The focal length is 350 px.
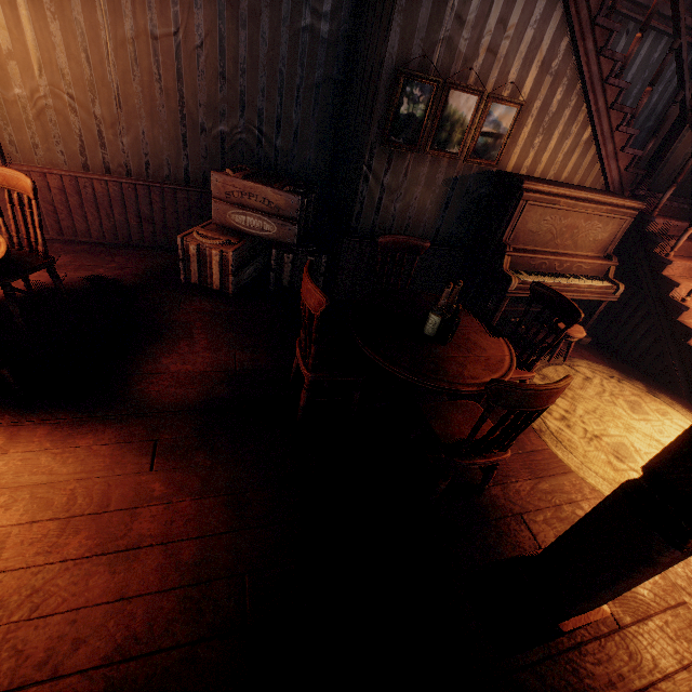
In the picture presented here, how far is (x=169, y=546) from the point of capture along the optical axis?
199cm

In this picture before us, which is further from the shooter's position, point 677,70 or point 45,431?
point 677,70

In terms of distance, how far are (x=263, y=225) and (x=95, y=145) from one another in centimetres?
217

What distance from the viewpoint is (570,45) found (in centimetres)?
357

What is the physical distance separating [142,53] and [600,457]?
20.3ft

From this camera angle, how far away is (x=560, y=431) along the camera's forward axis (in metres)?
3.40

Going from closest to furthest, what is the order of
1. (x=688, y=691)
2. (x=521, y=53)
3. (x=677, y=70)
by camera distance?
(x=688, y=691) → (x=521, y=53) → (x=677, y=70)

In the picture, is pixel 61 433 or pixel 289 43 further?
pixel 289 43

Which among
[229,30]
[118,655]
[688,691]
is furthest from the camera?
[229,30]

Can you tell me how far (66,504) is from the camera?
2.06 metres

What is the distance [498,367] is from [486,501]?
102 centimetres

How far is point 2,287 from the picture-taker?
2.87 metres

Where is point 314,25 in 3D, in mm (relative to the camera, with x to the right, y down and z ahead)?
(-361, -3627, 3914)

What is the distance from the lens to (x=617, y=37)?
190 inches

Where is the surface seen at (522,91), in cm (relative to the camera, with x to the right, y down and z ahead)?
(190, -274, 372)

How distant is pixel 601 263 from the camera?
460 centimetres

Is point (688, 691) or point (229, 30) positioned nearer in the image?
point (688, 691)

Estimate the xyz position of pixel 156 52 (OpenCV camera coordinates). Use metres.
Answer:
(-2.04, -3.15, 3.71)

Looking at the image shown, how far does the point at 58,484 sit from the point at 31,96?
4131 mm

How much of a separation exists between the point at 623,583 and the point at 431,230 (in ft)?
12.7

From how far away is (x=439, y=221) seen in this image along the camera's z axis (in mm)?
4418

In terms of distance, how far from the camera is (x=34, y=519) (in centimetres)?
196

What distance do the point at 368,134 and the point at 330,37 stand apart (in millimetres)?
1473
